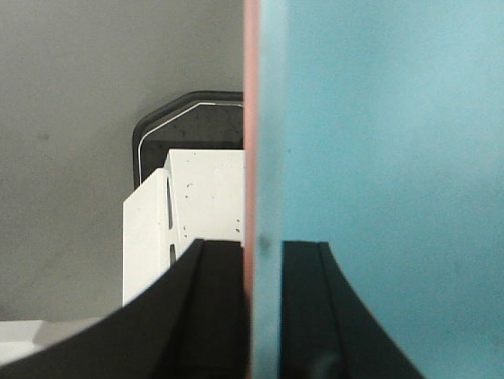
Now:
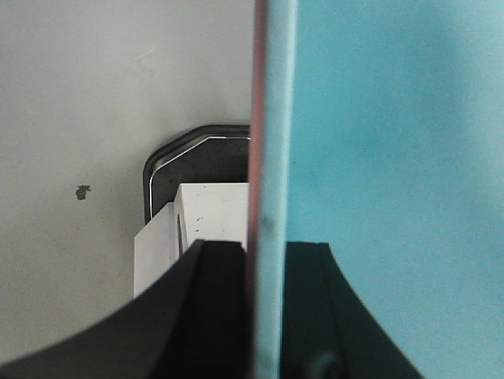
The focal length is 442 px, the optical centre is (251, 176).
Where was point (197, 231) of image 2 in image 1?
[186, 197]
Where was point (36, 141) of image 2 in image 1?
[22, 101]
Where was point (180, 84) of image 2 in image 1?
[170, 46]
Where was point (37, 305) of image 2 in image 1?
[24, 267]
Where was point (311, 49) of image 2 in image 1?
out of view
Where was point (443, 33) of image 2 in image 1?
out of view
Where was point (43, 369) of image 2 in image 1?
on the gripper
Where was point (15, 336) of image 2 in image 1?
[2, 297]
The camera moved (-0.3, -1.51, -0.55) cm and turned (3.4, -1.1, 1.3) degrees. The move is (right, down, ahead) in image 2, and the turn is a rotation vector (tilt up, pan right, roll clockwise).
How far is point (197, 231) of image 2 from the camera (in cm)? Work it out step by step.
In image 1: (186, 197)
Lens distortion: small
Without the rotation = (186, 197) rotated by (-3.4, 1.1, -1.3) degrees = (195, 225)
Shift in y = 225 - 231 = -6 px, too small to triangulate
Depth ~ 82.8 cm
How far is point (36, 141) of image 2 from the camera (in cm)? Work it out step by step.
In image 1: (22, 101)
Lens distortion: small
Without the rotation = (22, 101) rotated by (-3.4, 1.1, -1.3) degrees = (33, 133)
Shift in y = 133 - 141 = -8 px, too small to triangulate
Depth ~ 95.3 cm
